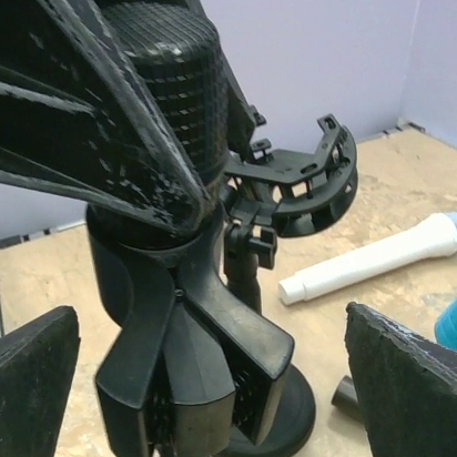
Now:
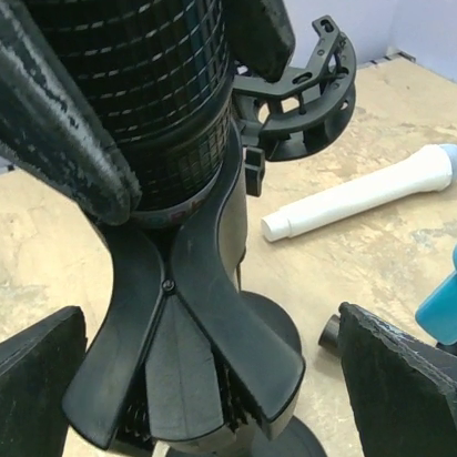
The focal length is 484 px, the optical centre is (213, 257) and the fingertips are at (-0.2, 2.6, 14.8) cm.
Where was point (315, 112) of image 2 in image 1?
[321, 197]
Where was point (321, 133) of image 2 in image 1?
[327, 214]
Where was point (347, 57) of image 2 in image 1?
[349, 148]
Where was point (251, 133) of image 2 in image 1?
[265, 214]
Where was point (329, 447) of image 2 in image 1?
out of view
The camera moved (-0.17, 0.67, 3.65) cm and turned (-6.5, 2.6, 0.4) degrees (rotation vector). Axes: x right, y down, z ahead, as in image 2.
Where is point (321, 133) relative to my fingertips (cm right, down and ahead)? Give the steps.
Match in image 1: (327, 214)
Lens distortion: small
With the camera's turn undone = (327, 214) rotated by (6.5, -2.6, -0.4) degrees = (305, 158)
Parallax in y = 158 - 133 = 25 px
Pixels from centre = 158 - 257 = -99 px
Depth = (focal length × move down - pixels from centre × move ahead) / parallax = (484 × 0.67 - (-99) × 3.65) / 25 = (324.28 - (-361.35)) / 25 = 685.63 / 25 = 27.4 cm
Right of the camera = (x - centre x) × depth / focal length = (321 - 213) × 27.4 / 484 = 6.1 cm
Down from the camera = (y - centre y) × depth / focal length = (133 - 257) × 27.4 / 484 = -7.0 cm
Offset = (right, down, depth) - fingertips = (6.1, -7.0, 27.4) - (-0.2, 2.6, 14.8) = (6.3, -9.6, 12.6) cm
Would closing now pinch that exact spot? no
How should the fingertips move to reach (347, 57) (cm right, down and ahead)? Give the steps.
Match in image 1: (349, 148)
Lens distortion: small, but the parallax is too slight for a reliable depth
Depth ≈ 27.1 cm
Right of the camera = (x - centre x) × depth / focal length = (347 - 213) × 27.1 / 484 = 7.5 cm
Down from the camera = (y - centre y) × depth / focal length = (57 - 257) × 27.1 / 484 = -11.2 cm
Offset = (right, down, depth) - fingertips = (7.5, -11.2, 27.1) - (-0.2, 2.6, 14.8) = (7.7, -13.8, 12.3) cm
Would closing now pinch that exact spot? no
